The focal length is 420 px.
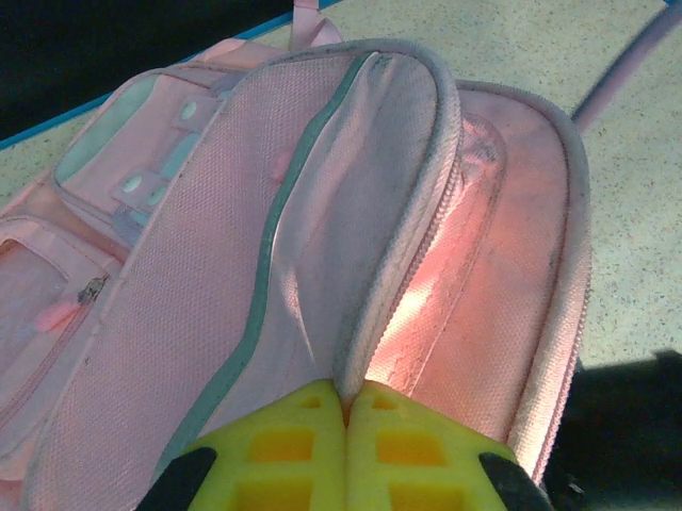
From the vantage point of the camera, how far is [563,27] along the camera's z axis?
0.442 m

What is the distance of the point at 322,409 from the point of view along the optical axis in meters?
0.077

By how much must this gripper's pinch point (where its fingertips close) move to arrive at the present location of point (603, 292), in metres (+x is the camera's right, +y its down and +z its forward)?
(0.208, -0.004, 0.235)

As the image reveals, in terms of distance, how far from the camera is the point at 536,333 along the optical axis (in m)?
0.108

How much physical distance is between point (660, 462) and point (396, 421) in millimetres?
88

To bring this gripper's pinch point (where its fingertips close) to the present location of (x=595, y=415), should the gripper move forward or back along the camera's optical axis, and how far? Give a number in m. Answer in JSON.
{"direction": "forward", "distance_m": 0.030}

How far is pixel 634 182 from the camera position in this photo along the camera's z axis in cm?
36.8

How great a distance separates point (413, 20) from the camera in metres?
0.442

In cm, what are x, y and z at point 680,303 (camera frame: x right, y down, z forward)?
(26.9, 3.9, 32.5)

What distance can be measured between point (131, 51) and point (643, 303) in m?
0.503

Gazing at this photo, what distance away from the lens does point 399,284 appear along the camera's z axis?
3.70 inches

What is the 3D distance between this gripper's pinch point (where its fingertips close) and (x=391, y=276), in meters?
0.031

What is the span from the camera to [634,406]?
0.390 ft

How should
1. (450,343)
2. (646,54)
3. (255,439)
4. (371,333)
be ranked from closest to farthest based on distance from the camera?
(255,439)
(371,333)
(450,343)
(646,54)

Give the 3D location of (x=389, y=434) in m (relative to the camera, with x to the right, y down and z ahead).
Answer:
(0.008, 0.030, 0.069)

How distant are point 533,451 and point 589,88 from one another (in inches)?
16.94

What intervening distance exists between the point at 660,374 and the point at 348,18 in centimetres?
43.8

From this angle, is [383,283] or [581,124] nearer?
[383,283]

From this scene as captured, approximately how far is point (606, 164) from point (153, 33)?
1.450 feet

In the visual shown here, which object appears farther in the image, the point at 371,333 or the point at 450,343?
the point at 450,343

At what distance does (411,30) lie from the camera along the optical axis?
43.6 cm

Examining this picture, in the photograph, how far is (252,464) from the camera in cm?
6.0

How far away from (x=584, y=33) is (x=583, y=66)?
50 millimetres

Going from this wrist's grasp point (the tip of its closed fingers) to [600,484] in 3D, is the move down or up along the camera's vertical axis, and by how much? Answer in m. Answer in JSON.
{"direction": "down", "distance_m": 0.031}

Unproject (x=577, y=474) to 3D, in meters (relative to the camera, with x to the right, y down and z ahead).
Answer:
(0.069, 0.064, 0.120)

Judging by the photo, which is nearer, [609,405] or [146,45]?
[609,405]

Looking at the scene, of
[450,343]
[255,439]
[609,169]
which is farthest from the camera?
[609,169]
